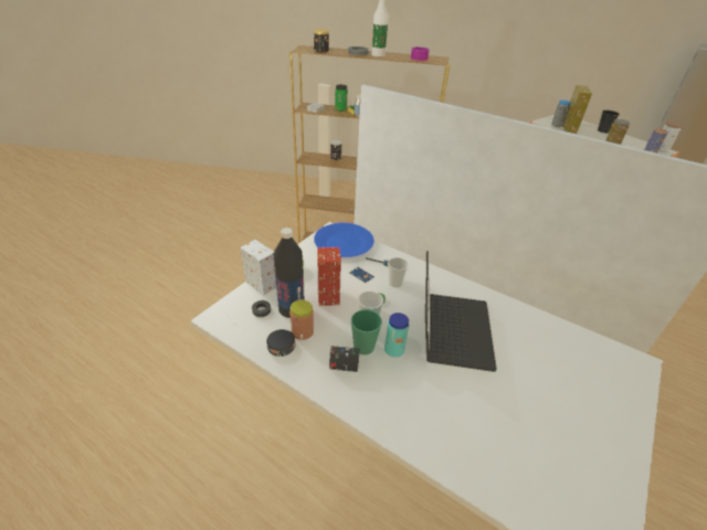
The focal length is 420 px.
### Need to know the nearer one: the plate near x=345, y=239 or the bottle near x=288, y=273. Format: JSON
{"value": "bottle"}

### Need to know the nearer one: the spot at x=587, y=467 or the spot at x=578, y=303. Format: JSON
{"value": "spot at x=587, y=467"}

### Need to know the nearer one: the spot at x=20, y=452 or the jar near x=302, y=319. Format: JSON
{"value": "jar near x=302, y=319"}

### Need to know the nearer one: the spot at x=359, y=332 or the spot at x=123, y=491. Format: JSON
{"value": "spot at x=359, y=332"}

